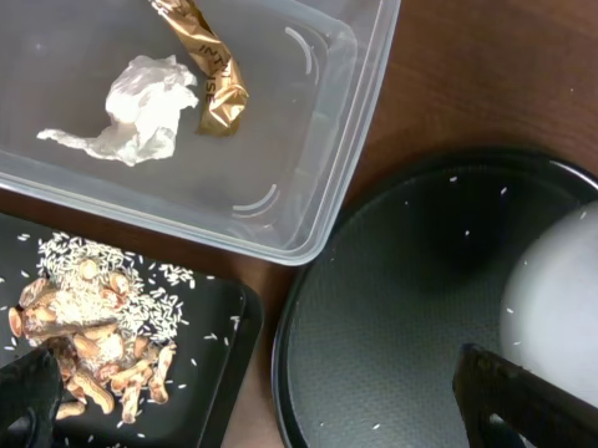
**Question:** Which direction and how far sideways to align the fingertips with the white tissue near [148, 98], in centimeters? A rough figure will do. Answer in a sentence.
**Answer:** The left/right gap between the gripper fingers and the white tissue near [148, 98] measures 7 centimeters to the left.

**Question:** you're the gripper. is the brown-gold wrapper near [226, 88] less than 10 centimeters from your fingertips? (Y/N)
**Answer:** N

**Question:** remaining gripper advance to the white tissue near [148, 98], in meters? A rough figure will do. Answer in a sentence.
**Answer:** The fingertips would come level with the white tissue near [148, 98] after a forward move of 0.20 meters.

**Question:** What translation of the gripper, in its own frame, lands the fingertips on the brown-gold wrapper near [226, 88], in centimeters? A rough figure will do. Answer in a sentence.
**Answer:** It's 2 centimeters to the left, 3 centimeters up and 23 centimeters forward.

